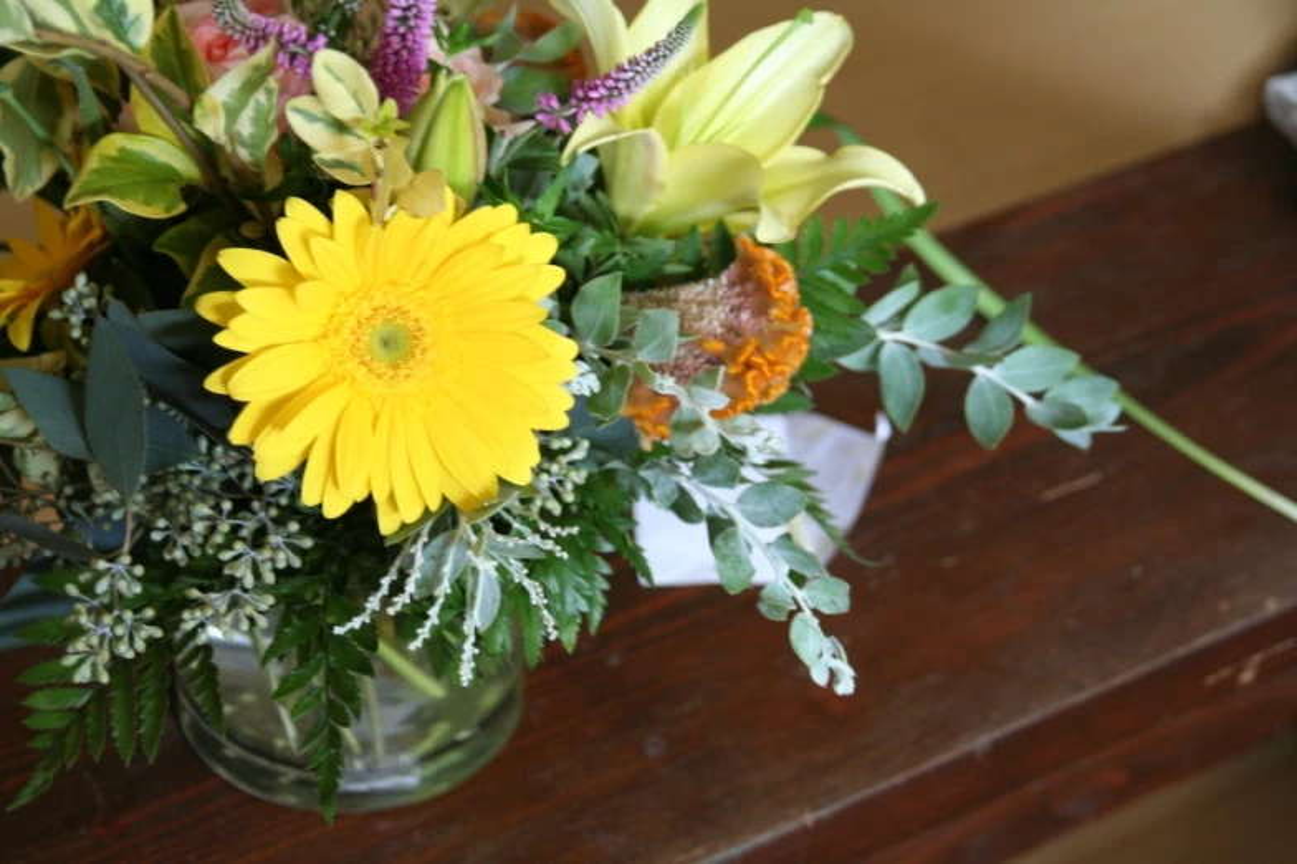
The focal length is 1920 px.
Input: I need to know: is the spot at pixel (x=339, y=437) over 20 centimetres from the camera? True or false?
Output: true
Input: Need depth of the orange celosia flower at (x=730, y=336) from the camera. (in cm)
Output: Around 56 centimetres.
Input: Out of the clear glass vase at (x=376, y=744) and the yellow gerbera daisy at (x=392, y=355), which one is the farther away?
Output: The clear glass vase is farther.
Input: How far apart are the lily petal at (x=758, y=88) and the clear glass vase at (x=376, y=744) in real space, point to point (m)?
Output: ~0.26 metres
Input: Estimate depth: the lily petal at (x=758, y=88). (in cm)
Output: It's roughly 57 centimetres from the lens.
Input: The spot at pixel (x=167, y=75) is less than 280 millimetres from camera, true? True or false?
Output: false
